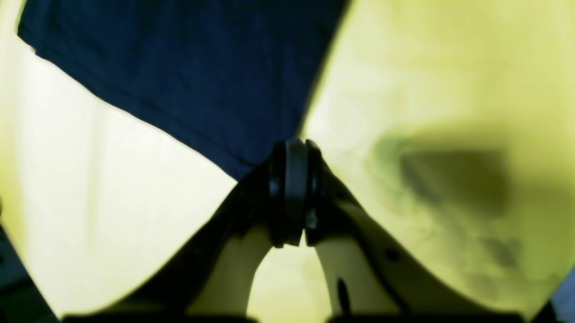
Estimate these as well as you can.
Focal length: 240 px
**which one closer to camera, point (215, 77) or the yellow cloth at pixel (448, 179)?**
Should be the yellow cloth at pixel (448, 179).

